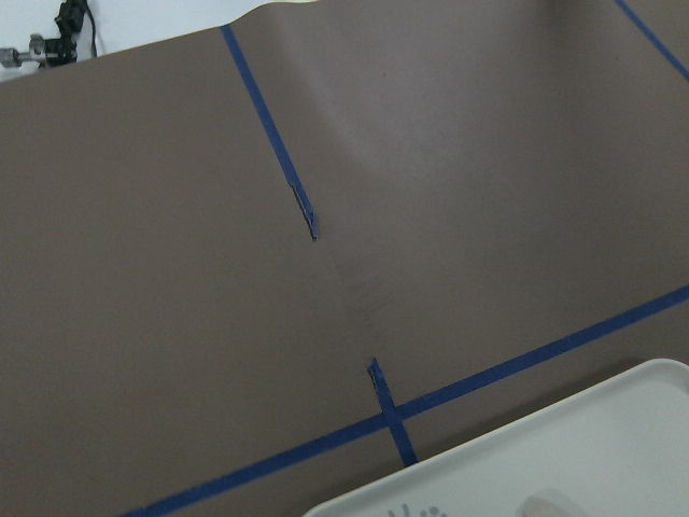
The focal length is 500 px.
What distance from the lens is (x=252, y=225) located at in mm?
401

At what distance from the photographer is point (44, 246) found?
1.274 feet

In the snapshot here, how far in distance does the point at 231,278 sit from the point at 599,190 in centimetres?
31.4

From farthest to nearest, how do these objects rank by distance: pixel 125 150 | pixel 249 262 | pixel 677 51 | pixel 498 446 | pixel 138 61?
pixel 677 51, pixel 138 61, pixel 125 150, pixel 249 262, pixel 498 446

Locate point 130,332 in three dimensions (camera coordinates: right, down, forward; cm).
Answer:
(-15.5, 5.1, 36.3)

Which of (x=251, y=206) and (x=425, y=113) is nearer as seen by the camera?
(x=251, y=206)

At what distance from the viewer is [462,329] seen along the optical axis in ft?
1.22

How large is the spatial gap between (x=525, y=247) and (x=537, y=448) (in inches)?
6.00

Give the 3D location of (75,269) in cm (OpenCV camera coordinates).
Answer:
(-20.5, 0.6, 38.1)

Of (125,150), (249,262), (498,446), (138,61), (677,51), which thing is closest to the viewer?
(498,446)

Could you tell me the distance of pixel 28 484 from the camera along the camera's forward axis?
32.0cm

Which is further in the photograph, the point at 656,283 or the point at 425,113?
the point at 425,113

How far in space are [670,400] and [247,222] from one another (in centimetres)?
33.8

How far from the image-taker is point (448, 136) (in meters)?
0.44

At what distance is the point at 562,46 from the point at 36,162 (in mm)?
497

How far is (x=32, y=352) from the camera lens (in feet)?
1.16

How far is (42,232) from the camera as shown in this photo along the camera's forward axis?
0.39 m

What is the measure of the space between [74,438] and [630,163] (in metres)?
0.49

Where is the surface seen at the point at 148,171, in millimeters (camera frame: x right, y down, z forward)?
(-165, -75, 418)

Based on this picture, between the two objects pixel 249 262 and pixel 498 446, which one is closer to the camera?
pixel 498 446

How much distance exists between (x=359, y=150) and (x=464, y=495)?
27.9 centimetres

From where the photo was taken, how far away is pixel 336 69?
471 millimetres

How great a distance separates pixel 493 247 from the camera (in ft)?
1.31
